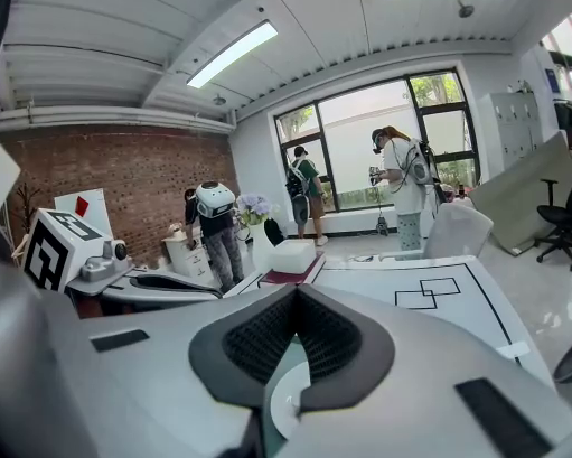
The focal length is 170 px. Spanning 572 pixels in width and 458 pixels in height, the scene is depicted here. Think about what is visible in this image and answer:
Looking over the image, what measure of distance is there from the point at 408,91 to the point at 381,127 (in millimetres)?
785

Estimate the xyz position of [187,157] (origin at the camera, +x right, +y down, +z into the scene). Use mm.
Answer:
(-1844, -1264, 2742)

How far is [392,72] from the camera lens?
165.9 cm

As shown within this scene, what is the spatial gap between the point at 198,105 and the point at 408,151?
340.7 cm

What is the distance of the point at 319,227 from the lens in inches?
113.31

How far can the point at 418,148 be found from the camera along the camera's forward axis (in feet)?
3.385

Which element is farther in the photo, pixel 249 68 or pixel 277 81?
pixel 277 81

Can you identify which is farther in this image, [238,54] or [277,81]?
[277,81]

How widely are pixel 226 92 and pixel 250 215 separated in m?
3.005

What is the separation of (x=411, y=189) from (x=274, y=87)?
9.443 feet

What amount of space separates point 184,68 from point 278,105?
1756mm

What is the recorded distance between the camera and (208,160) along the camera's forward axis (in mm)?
3125

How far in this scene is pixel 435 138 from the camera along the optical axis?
1.877 m

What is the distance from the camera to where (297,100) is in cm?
252.5

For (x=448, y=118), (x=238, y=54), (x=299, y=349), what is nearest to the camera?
(x=299, y=349)

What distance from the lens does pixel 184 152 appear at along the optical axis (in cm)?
268.6

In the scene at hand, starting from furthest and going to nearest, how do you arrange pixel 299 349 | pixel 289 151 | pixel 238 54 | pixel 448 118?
pixel 289 151 → pixel 448 118 → pixel 238 54 → pixel 299 349

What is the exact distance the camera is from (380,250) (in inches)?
85.83

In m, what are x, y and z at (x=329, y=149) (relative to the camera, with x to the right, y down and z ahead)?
(0.790, -1.446, 2.803)

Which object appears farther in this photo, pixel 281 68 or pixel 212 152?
pixel 212 152

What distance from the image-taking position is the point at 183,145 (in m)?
2.649

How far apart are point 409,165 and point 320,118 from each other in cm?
221.1

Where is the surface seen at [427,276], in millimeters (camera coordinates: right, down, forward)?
(398, 149, 393)
